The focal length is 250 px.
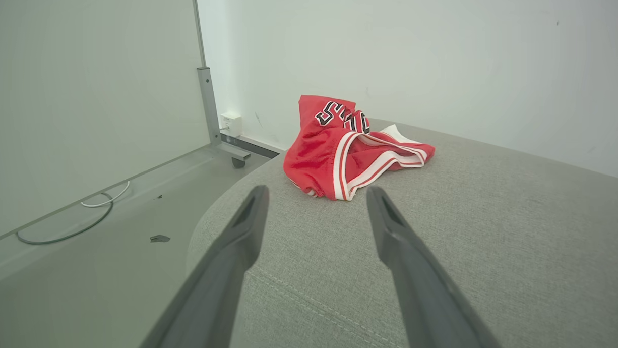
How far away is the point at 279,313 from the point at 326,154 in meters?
0.202

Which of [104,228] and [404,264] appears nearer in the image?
[404,264]

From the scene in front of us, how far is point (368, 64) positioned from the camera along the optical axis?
0.740m

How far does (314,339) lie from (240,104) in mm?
1016

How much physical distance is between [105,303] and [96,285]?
0.069 metres

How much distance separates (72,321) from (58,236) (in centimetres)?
34.8

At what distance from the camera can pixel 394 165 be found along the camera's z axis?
35.2 centimetres

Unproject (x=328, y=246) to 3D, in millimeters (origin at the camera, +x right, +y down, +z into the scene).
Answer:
(21, 80, 262)

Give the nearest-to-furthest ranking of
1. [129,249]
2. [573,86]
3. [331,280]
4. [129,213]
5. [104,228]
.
[331,280] < [573,86] < [129,249] < [104,228] < [129,213]

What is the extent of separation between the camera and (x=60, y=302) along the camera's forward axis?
50.7 cm

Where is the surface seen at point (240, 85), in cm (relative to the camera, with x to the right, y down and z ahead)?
(-28.8, -37.0, 102.3)

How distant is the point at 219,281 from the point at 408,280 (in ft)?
0.180

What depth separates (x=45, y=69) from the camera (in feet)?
1.799

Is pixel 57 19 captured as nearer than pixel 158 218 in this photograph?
Yes

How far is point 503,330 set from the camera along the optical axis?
18.6 cm

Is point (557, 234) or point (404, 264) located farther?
point (557, 234)

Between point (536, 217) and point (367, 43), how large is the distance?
627mm

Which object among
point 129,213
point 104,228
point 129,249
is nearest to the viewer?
point 129,249

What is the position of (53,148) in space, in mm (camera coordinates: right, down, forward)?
(-668, -68, 600)

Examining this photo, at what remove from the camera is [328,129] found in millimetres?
350

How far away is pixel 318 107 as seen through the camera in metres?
0.375

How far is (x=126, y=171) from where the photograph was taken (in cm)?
76.9

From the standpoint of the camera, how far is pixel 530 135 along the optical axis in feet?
1.970
